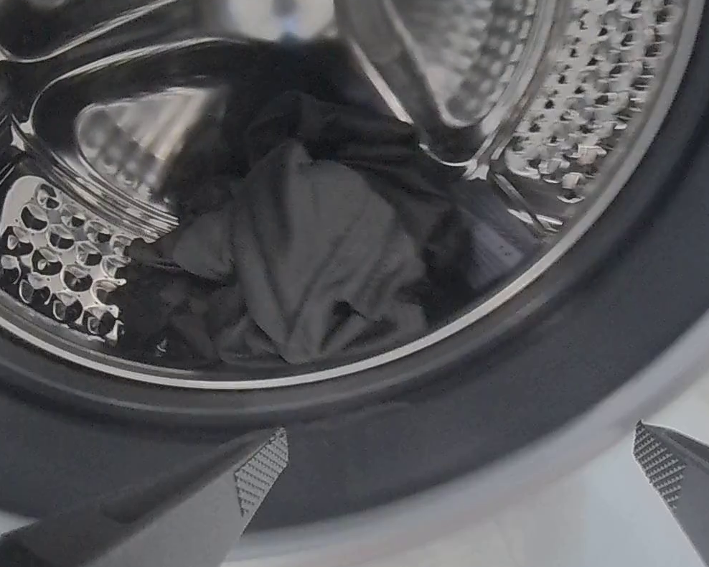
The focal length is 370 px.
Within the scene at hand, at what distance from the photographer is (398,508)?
0.485ft

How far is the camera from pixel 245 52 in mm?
261

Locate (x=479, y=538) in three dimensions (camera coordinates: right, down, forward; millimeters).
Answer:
(127, 299, 372)

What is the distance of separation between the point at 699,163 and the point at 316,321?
0.570 ft

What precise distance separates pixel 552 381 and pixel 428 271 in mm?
83

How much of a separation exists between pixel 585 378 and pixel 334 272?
0.12 m

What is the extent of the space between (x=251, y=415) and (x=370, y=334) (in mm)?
68

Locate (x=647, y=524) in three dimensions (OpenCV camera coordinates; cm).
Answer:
(34.7, 32.6, 33.7)

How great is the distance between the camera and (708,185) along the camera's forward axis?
8.6cm

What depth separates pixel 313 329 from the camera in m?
0.18

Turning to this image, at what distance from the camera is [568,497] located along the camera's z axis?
15.16 inches

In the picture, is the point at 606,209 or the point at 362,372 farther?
the point at 362,372

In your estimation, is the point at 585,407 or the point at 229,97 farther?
the point at 229,97

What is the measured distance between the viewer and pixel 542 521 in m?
0.37

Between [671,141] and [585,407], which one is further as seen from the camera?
[585,407]

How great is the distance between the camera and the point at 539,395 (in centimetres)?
14.0

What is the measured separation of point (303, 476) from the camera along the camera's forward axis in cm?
15.6
